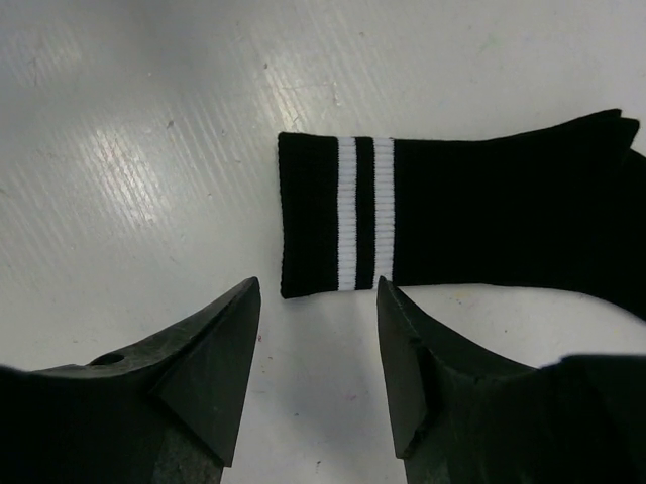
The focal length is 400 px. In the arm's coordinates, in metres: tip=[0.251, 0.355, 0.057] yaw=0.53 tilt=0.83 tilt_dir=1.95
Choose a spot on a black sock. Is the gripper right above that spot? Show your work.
Black sock: at (404, 216)
Where the gripper would land: (308, 274)
Gap right in the picture ≈ 0.048 m
Gap up in the picture ≈ 0.028 m
Picture right, in the arm's axes = (cos(yaw), sin(yaw)) = (cos(0.53), sin(0.53)) = (0.863, 0.506)
Picture up, in the arm's axes = (-sin(yaw), cos(yaw)) = (-0.506, 0.863)
Move = gap right × picture right + gap up × picture up = 0.048 × (0.863, 0.506) + 0.028 × (-0.506, 0.863) = (0.027, 0.048) m
Goal = tip + move = (0.251, 0.355) + (0.027, 0.048) = (0.278, 0.403) m
Distance to move = √(0.027² + 0.048²) = 0.055 m
Lined up (within 0.02 m)? 0.055 ≥ 0.02, so no
